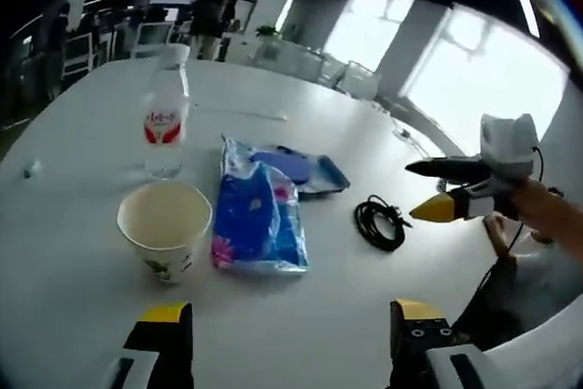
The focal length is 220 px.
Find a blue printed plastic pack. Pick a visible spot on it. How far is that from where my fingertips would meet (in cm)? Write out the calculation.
Where the fingertips would meet: at (281, 297), depth ≈ 12.4 cm
Blue printed plastic pack: at (259, 237), depth ≈ 22.2 cm
Forward = object depth − fingertip depth = 22.2 − 12.4 = 9.8 cm
Right of the fingertips ≈ -2.5 cm
Down from the fingertips ≈ -2.6 cm
Straight-line distance = √(forward² + right² + down²) = √(9.8² + (-2.5)² + (-2.6)²) = 10.4 cm
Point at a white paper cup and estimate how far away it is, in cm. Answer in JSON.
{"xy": [162, 217], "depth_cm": 16.9}
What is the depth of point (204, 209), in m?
0.160
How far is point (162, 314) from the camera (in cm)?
8.2
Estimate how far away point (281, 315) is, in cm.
20.1
